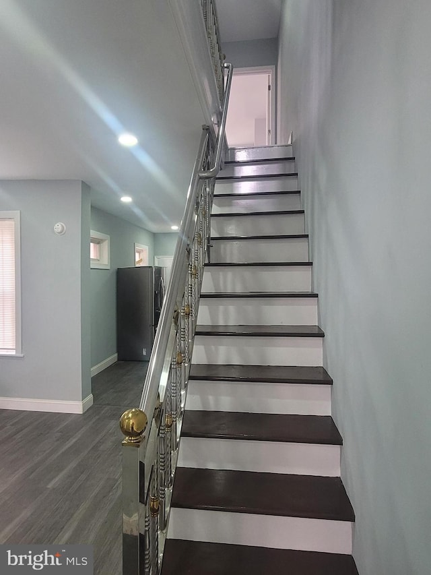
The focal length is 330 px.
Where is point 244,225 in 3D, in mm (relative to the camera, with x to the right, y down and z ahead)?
(252, -533, 2875)

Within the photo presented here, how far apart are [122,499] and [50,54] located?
196 centimetres

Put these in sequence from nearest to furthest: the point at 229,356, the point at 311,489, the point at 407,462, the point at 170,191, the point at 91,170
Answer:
the point at 407,462 < the point at 311,489 < the point at 229,356 < the point at 91,170 < the point at 170,191

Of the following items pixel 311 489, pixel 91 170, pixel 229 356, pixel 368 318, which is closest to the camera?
pixel 368 318

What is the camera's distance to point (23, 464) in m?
2.68

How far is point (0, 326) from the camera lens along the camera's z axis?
396 centimetres

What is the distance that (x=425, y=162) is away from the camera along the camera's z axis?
0.75 meters

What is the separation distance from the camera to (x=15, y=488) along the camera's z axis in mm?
2375

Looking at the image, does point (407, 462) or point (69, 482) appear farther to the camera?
point (69, 482)

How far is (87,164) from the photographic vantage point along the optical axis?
3.24 meters

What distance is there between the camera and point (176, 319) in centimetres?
142

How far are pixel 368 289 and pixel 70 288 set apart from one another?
11.1 ft

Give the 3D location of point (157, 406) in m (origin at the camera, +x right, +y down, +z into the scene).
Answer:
(-0.19, 0.40, 1.11)

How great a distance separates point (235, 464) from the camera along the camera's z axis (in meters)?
1.56

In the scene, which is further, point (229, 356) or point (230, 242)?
point (230, 242)

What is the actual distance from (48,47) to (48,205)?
242cm

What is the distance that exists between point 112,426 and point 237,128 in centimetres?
785

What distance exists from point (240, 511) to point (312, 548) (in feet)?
1.03

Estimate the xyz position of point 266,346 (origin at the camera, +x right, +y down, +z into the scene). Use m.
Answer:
(0.30, 0.35, 1.97)

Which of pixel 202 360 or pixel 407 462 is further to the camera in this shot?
pixel 202 360

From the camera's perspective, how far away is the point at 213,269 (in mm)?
2465

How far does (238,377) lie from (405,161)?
4.11 ft

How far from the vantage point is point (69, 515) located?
81.5 inches
